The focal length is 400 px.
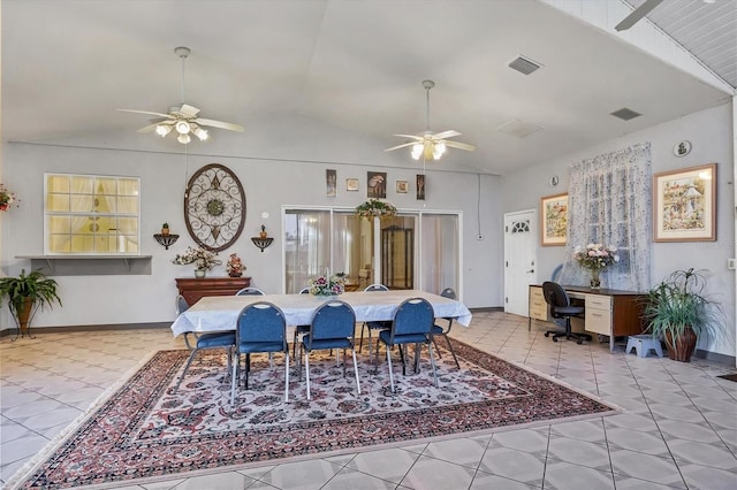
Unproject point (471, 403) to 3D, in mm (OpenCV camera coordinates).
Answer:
(849, 1304, 3285)

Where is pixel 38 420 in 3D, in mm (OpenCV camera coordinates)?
(-2475, 1318, 2992)

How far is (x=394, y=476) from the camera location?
7.32ft

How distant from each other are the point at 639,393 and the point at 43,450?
454 centimetres

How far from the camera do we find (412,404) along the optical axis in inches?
129

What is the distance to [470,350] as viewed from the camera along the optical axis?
5066 mm

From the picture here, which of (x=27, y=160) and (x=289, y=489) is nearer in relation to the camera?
(x=289, y=489)

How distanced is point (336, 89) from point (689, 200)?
184 inches

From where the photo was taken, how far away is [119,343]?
5535mm

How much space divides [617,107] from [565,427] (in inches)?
153

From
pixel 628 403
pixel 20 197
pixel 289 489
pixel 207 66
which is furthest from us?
pixel 20 197

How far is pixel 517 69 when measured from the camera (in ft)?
14.4

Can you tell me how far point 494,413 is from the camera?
3.07 metres

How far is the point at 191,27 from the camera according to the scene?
3.89 metres

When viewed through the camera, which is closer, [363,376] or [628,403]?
[628,403]

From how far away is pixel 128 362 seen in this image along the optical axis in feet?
15.0

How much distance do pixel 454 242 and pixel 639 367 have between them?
4.20m

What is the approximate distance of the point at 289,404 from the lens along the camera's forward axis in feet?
10.8

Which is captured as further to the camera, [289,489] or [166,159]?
[166,159]

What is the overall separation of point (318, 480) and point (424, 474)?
595 millimetres

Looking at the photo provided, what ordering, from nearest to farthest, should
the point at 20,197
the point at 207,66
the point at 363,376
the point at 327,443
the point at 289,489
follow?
1. the point at 289,489
2. the point at 327,443
3. the point at 363,376
4. the point at 207,66
5. the point at 20,197

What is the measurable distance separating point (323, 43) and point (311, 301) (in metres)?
2.92

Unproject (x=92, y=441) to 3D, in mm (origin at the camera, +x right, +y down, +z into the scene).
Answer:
(-1823, 1298, 2637)
